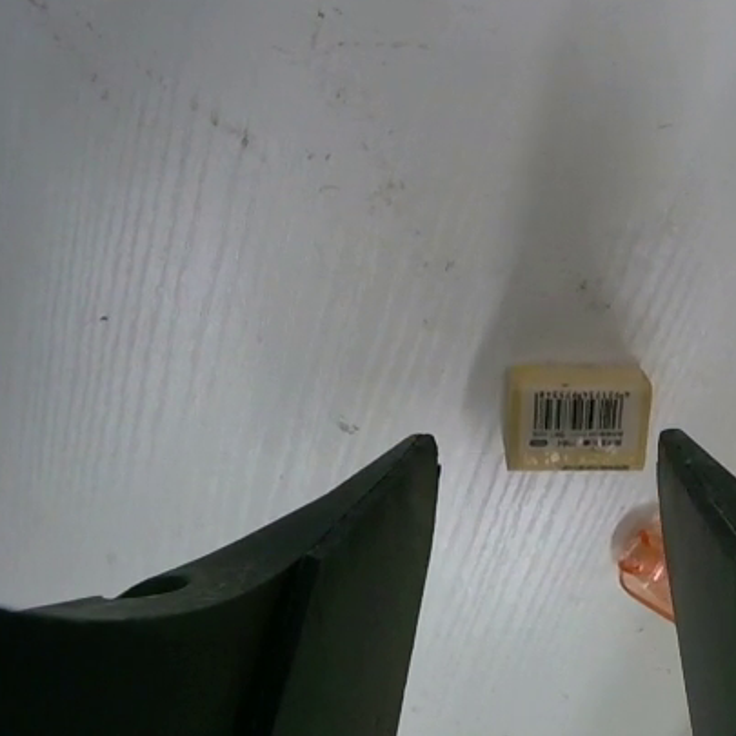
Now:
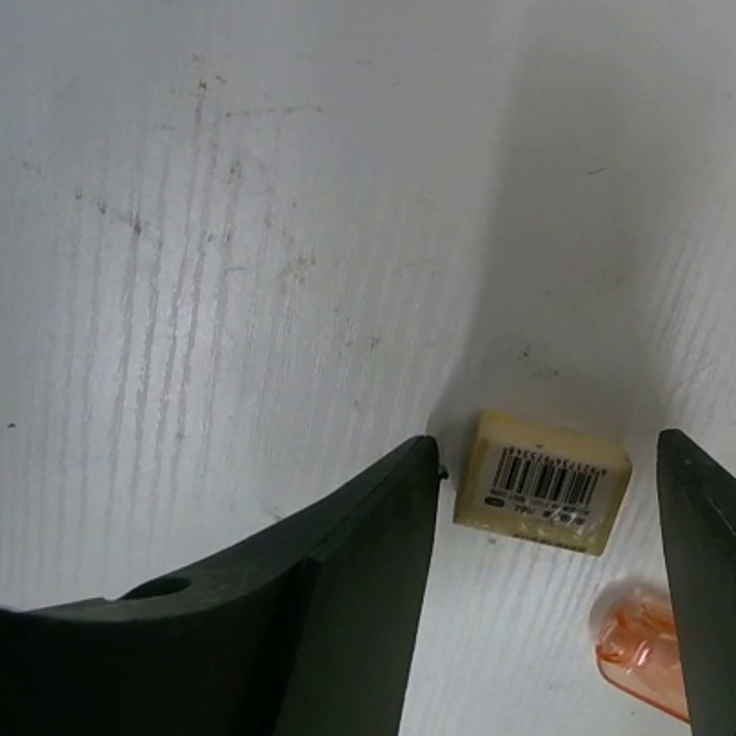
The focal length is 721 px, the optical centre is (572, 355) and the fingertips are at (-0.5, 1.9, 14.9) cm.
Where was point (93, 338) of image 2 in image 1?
[190, 241]
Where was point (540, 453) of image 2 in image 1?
[567, 391]
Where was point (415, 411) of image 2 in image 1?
[478, 332]
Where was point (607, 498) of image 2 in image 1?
[637, 415]
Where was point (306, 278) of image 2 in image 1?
[393, 202]
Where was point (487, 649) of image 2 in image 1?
[519, 561]
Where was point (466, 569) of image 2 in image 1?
[505, 488]
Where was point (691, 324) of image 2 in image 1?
[729, 271]
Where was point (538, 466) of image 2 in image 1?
[569, 401]
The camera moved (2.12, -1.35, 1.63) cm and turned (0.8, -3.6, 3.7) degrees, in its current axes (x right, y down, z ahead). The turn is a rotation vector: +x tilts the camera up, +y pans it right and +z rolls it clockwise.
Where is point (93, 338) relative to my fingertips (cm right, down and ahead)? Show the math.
In image 1: (190, 241)
Lens distortion: small
Corrected for the turn = (190, 241) rotated by (-0.8, 3.6, -3.7) degrees = (241, 277)
Parallax in x = 241 - 93 = 148 px
Pixels from centre = 241 - 572 = -331 px
Depth = (focal length * move right - pixels from centre * move ahead) / parallax = (721 * 2.12 - (-331) * 1.63) / 148 = (1528.52 - (-539.53)) / 148 = 2068.05 / 148 = 14.0 cm
Right of the camera = (x - centre x) * depth / focal length = (93 - 572) * 14.0 / 721 = -9.3 cm
Down from the camera = (y - centre y) * depth / focal length = (338 - 355) * 14.0 / 721 = -0.3 cm
From the fingertips = (right, down, depth) - fingertips = (-9.3, -0.3, 14.0) - (-0.5, 1.9, 14.9) = (-8.8, -2.2, -0.9) cm
Would closing now pinch that exact spot? no
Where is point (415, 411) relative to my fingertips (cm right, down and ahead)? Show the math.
In image 1: (478, 332)
Lens distortion: small
Corrected for the turn = (478, 332) rotated by (-0.8, 3.6, -3.7) degrees = (523, 347)
Parallax in x = 523 - 415 = 108 px
Pixels from centre = 523 - 572 = -49 px
Depth = (focal length * move right - pixels from centre * move ahead) / parallax = (721 * 2.12 - (-49) * 1.63) / 108 = (1528.52 - (-79.87)) / 108 = 1608.39 / 108 = 14.9 cm
Right of the camera = (x - centre x) * depth / focal length = (415 - 572) * 14.9 / 721 = -3.2 cm
Down from the camera = (y - centre y) * depth / focal length = (411 - 355) * 14.9 / 721 = 1.2 cm
From the fingertips = (right, down, depth) - fingertips = (-3.2, 1.2, 14.9) - (-0.5, 1.9, 14.9) = (-2.7, -0.7, 0.0) cm
Would closing now pinch that exact spot? maybe
